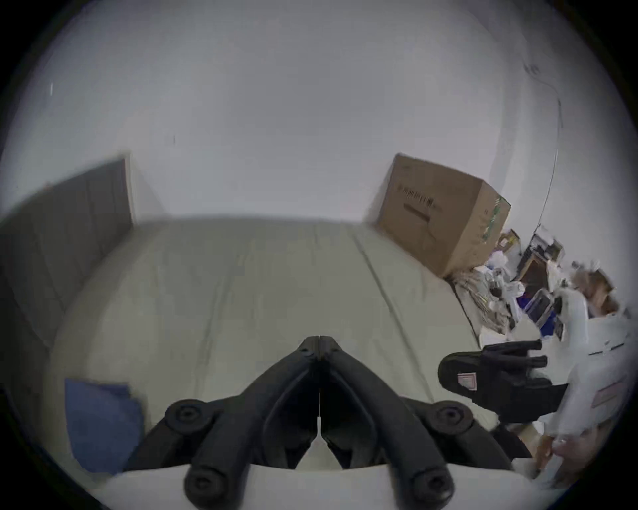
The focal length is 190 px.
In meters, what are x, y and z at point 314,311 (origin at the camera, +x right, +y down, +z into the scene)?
(-0.012, 0.153, 0.505)

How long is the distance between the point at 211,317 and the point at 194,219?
0.669 meters

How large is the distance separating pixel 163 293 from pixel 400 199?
3.893 ft

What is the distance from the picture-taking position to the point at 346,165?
3.113 feet

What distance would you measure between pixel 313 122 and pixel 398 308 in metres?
0.902

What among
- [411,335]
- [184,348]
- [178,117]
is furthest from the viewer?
[178,117]

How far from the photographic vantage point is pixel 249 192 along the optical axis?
869 mm

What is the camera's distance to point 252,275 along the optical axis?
1.943ft

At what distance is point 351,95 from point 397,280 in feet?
3.099

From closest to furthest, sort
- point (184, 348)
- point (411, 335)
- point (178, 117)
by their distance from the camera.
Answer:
point (184, 348), point (411, 335), point (178, 117)

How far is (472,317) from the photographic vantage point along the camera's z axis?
0.541m

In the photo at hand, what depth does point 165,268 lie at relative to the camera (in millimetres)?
520

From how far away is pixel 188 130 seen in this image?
60.4cm

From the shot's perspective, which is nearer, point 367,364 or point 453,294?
point 367,364

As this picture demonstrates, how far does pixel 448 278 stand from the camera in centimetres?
77.3

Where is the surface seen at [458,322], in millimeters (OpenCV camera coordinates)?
(497, 238, 531)

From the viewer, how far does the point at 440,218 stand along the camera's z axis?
76.0cm

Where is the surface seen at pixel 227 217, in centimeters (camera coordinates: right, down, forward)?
(-47.6, -20.0, 89.8)

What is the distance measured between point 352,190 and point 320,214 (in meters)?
0.236

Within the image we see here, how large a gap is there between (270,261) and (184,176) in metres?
0.625

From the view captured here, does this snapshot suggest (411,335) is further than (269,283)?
No

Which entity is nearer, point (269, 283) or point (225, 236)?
point (269, 283)

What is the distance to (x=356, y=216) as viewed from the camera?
3.732ft
